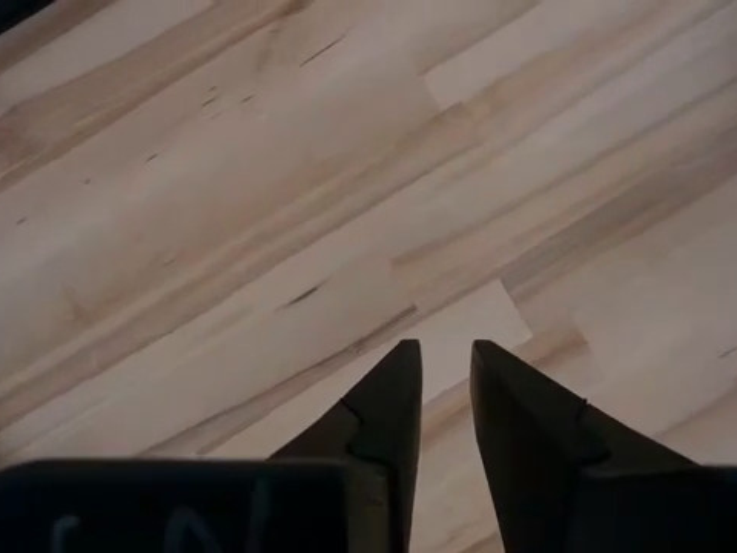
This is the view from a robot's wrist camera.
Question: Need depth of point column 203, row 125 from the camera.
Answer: Depth: 28.1 centimetres.

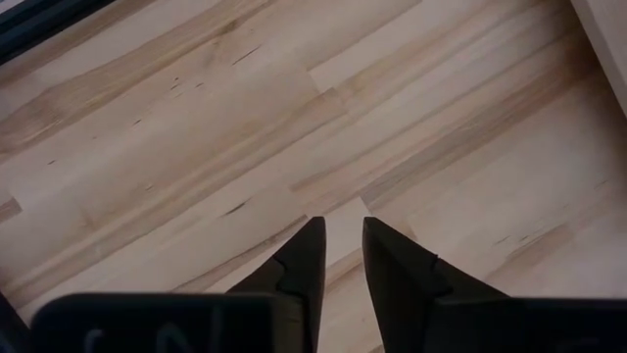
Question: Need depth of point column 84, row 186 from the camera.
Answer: Depth: 27.3 centimetres.

